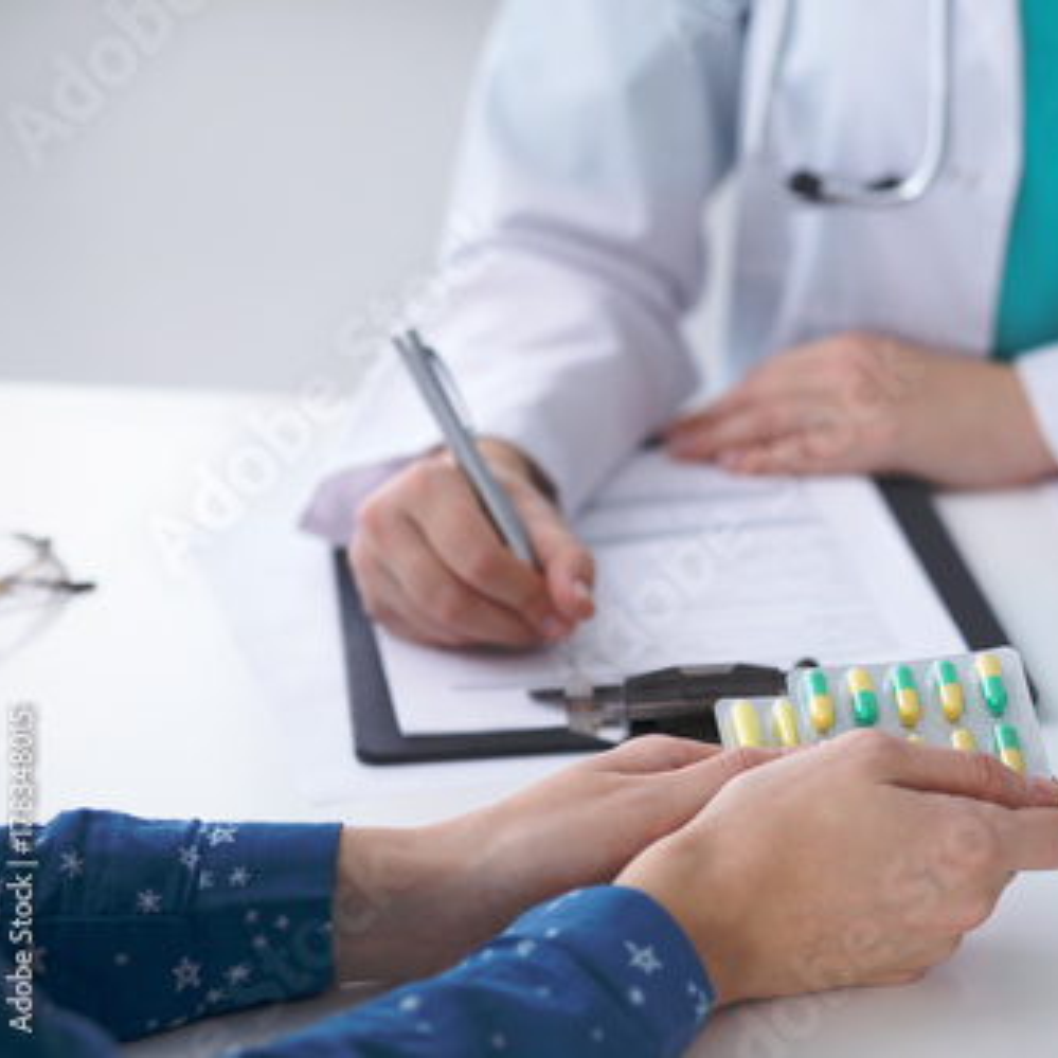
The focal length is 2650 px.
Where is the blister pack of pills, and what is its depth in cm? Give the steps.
Position in the image: (900, 706)
Endpoints: (716, 706), (1030, 706)
Size in pixels = 1030 − 716 = 314 px
Actual size ≈ 10.4 cm
Depth = focal length × actual size / size in pixels = 2650 × 10.4 / 314 = 87.8 cm
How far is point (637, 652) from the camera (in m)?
0.984
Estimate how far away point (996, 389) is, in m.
1.163
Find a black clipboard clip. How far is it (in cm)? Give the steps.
Position in the image: (662, 700)
Endpoints: (538, 700), (811, 662)
Size in pixels = √((811 − 538)² + (700 − 662)²) = 276 px
Actual size ≈ 9.6 cm
Depth = focal length × actual size / size in pixels = 2650 × 9.6 / 276 = 92.2 cm
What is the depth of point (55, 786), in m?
0.899
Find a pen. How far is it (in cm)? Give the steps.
Position in the image: (462, 440)
Endpoints: (408, 332), (532, 567)
Size in pixels = √((532 − 408)² + (567 − 332)²) = 266 px
Actual size ≈ 9.9 cm
Depth = focal length × actual size / size in pixels = 2650 × 9.9 / 266 = 98.6 cm
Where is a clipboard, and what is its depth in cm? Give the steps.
Position in the image: (563, 738)
Endpoints: (354, 719), (964, 567)
Size in pixels = √((964 − 354)² + (719 − 567)²) = 629 px
Actual size ≈ 23.9 cm
Depth = focal length × actual size / size in pixels = 2650 × 23.9 / 629 = 100.7 cm
